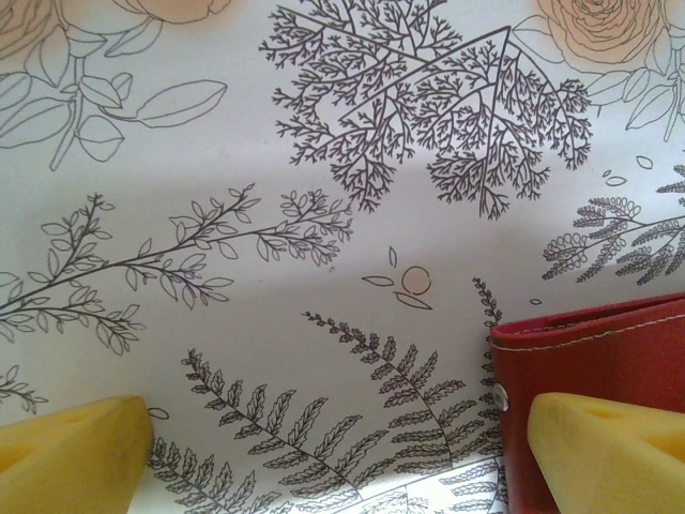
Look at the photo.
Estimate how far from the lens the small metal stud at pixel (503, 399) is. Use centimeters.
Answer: 10 cm
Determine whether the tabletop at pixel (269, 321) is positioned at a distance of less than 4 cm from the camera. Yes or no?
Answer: No
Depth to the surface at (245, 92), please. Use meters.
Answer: 0.09 m
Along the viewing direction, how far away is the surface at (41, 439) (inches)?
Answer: 3 in
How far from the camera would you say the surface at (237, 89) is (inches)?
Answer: 4 in
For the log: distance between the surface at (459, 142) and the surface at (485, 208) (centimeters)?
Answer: 2 cm
